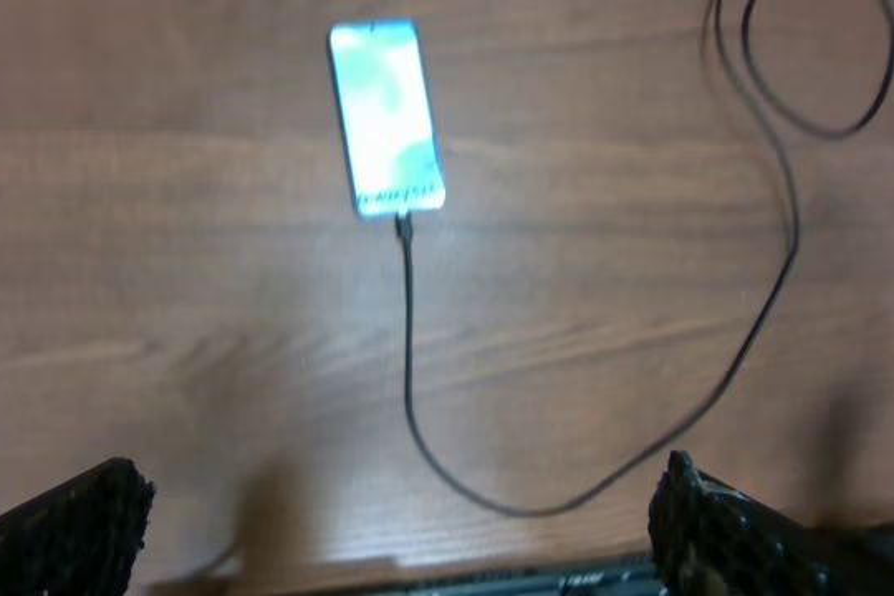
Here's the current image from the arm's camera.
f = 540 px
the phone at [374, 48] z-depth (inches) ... 17.5
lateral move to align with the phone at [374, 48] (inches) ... left: 1.1
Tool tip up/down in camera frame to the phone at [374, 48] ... up
